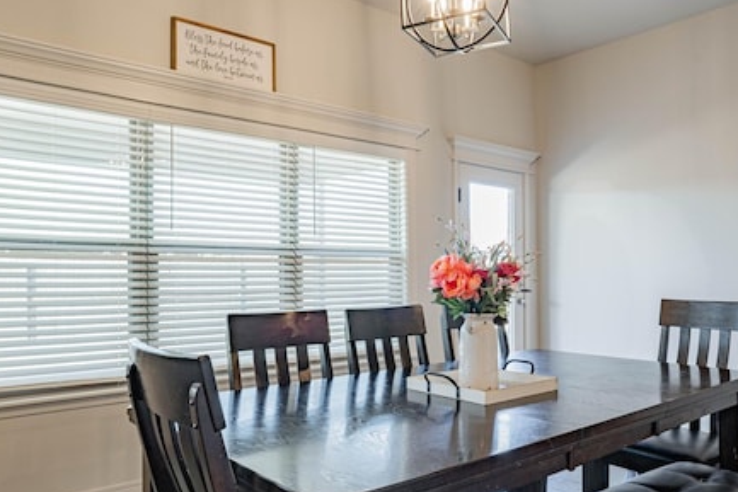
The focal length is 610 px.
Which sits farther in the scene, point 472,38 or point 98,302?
point 98,302

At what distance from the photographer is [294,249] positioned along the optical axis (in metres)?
3.88

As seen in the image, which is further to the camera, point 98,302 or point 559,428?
point 98,302

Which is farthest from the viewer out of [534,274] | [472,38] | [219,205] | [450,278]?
[534,274]

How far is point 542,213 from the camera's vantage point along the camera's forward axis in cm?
533

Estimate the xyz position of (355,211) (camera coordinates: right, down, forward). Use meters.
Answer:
(-0.09, -0.23, 4.18)

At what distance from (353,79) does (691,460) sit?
10.0ft

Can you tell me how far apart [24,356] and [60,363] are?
154 millimetres

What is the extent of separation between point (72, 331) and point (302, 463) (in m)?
2.18

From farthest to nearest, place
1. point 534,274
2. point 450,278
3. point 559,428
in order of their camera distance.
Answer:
point 534,274, point 450,278, point 559,428

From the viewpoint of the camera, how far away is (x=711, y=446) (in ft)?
7.50

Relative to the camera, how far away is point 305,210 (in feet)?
12.9

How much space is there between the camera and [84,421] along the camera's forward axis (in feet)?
10.1

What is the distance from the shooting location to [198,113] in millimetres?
3494

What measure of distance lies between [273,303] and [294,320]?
1.31 metres

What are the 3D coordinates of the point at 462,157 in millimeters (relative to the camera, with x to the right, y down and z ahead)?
(742, -692, 4791)

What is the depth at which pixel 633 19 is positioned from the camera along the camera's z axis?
4445mm

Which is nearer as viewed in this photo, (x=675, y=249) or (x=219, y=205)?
(x=219, y=205)

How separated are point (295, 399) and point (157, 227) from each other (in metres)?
1.72

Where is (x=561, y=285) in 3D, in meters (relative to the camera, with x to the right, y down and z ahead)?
(1.66, 0.34, 5.12)

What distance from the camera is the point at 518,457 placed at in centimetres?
138

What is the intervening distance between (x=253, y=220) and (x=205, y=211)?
297 mm

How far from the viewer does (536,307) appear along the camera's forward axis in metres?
5.26
